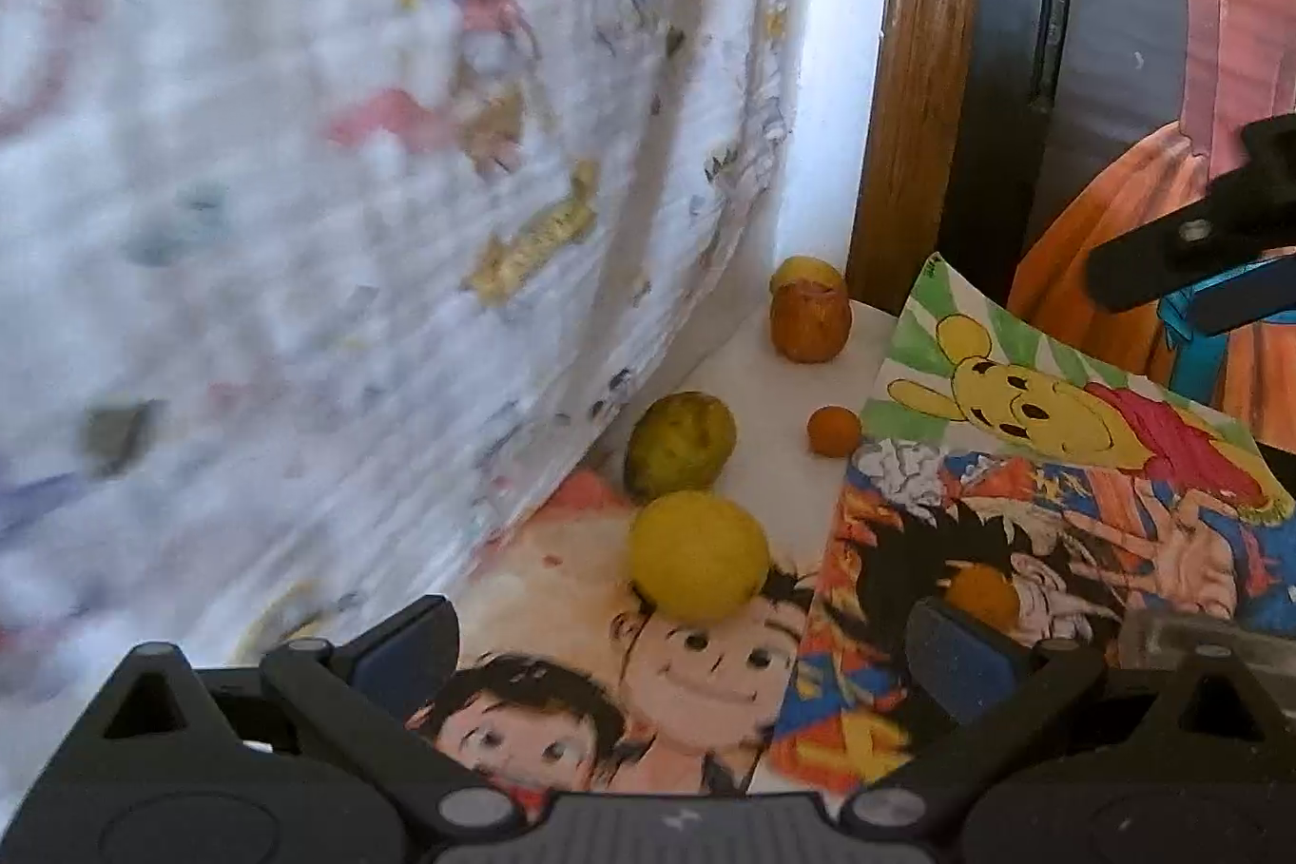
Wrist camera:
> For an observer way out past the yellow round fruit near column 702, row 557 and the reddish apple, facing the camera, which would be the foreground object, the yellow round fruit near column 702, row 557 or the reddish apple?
the reddish apple
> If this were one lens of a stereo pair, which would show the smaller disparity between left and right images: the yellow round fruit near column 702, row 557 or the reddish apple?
the reddish apple
